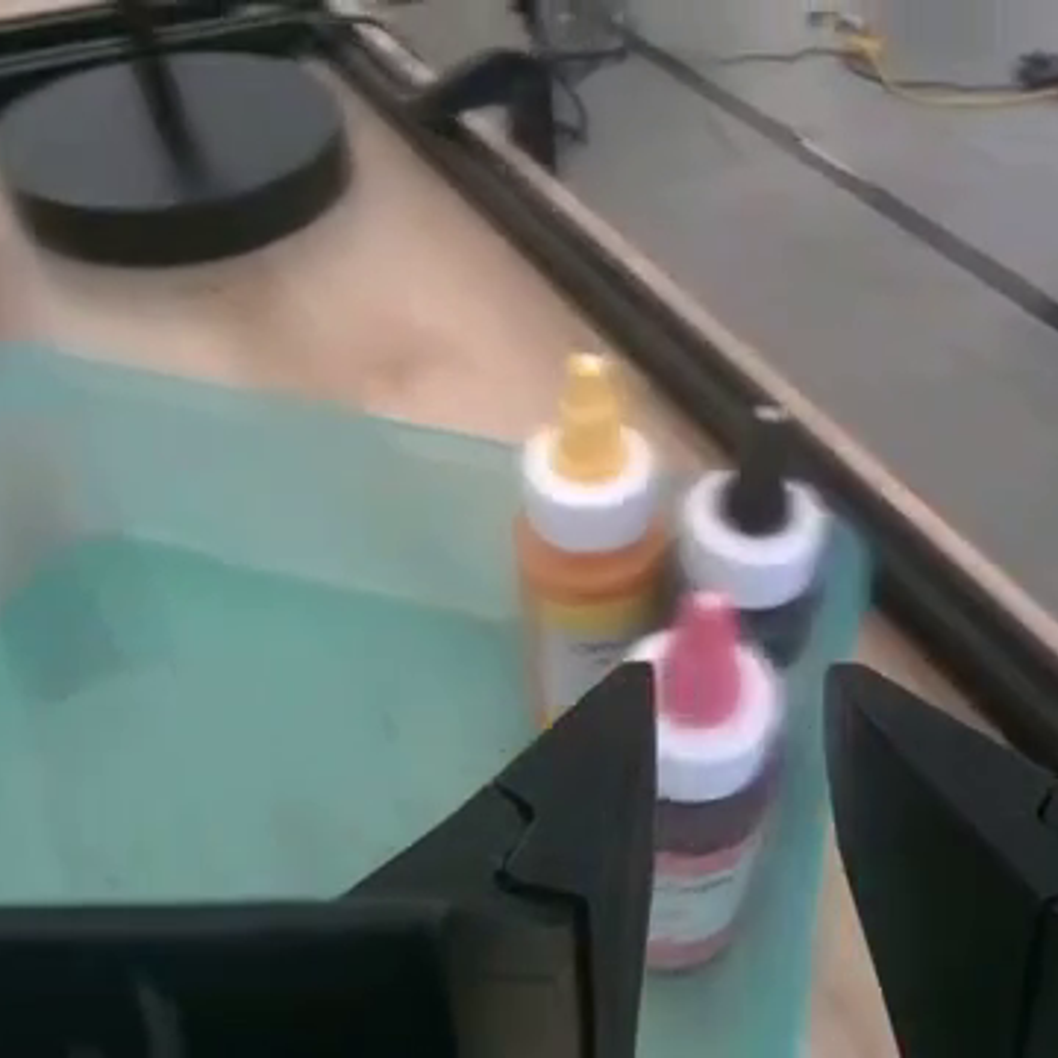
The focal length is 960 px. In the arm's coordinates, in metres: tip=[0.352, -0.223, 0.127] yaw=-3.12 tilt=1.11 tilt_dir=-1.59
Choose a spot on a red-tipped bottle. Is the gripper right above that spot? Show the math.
Red-tipped bottle: pixel (715, 677)
Where the gripper would land: (647, 1041)
Offset right in the picture ≈ 0.003 m
Offset up in the picture ≈ 0.024 m
Picture right, in the arm's axes = (cos(yaw), sin(yaw)) = (cos(-3.12), sin(-3.12)) = (-1.000, -0.022)
Picture up, in the arm's axes = (-sin(yaw), cos(yaw)) = (0.022, -1.000)
Move = offset right × picture right + offset up × picture up = 0.003 × (-1.000, -0.022) + 0.024 × (0.022, -1.000) = (-0.002, -0.024) m
Target = tip + move = (0.352, -0.223) + (-0.002, -0.024) = (0.350, -0.247) m
Distance to move = √((-0.002)² + (-0.024)²) = 0.024 m
Lined up (within 0.02 m)? 0.024 ≥ 0.02, so no
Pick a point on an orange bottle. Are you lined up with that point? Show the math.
Orange bottle: pixel (592, 527)
Where the gripper would land: (647, 1041)
Offset right in the picture ≈ -0.017 m
Offset up in the picture ≈ 0.071 m
Picture right, in the arm's axes = (cos(yaw), sin(yaw)) = (cos(-3.12), sin(-3.12)) = (-1.000, -0.022)
Picture up, in the arm's axes = (-sin(yaw), cos(yaw)) = (0.022, -1.000)
Move = offset right × picture right + offset up × picture up = -0.017 × (-1.000, -0.022) + 0.071 × (0.022, -1.000) = (0.019, -0.071) m
Target = tip + move = (0.352, -0.223) + (0.019, -0.071) = (0.371, -0.294) m
Distance to move = √(0.019² + (-0.071)²) = 0.073 m
Lined up (within 0.02 m)? 0.073 ≥ 0.02, so no
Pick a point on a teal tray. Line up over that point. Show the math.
Teal tray: pixel (113, 636)
Where the gripper would land: (647, 1041)
Offset right in the picture ≈ -0.156 m
Offset up in the picture ≈ 0.104 m
Picture right, in the arm's axes = (cos(yaw), sin(yaw)) = (cos(-3.12), sin(-3.12)) = (-1.000, -0.022)
Picture up, in the arm's axes = (-sin(yaw), cos(yaw)) = (0.022, -1.000)
Move = offset right × picture right + offset up × picture up = -0.156 × (-1.000, -0.022) + 0.104 × (0.022, -1.000) = (0.158, -0.101) m
Target = tip + move = (0.352, -0.223) + (0.158, -0.101) = (0.510, -0.324) m
Distance to move = √(0.158² + (-0.101)²) = 0.188 m
Lined up to begin with (within 0.02 m)? 0.188 ≥ 0.02, so no
